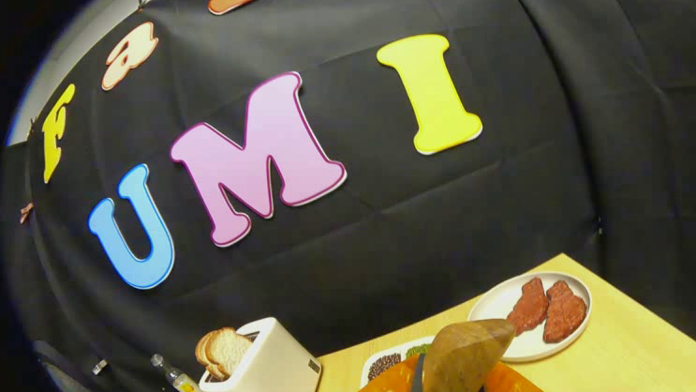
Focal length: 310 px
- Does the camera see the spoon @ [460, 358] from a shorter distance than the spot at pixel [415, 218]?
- Yes.
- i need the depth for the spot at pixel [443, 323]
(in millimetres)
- The depth is 485 millimetres.
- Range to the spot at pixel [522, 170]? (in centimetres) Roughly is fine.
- Maybe 62 centimetres.
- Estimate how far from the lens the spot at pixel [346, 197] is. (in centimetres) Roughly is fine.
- I'd estimate 63 centimetres.
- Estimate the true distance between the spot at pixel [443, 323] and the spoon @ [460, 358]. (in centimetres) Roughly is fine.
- The distance is about 48 centimetres.
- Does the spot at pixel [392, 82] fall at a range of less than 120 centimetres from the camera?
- Yes.
